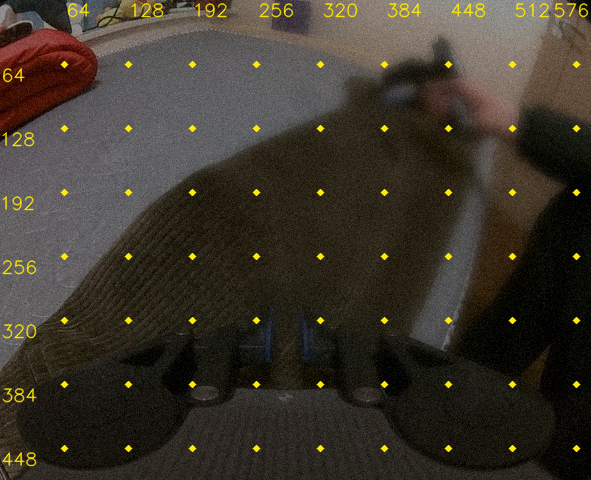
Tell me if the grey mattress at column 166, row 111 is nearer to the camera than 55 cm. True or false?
True
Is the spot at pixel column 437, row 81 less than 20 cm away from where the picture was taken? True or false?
False
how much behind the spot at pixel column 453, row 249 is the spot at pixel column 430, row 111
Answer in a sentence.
The offset in depth of the spot at pixel column 430, row 111 relative to the spot at pixel column 453, row 249 is 6.9 cm.
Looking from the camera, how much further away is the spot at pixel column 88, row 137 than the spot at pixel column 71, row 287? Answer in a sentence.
The spot at pixel column 88, row 137 is more remote from the camera than the spot at pixel column 71, row 287 by 16.6 cm.
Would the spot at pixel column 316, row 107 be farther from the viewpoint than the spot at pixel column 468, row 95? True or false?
True
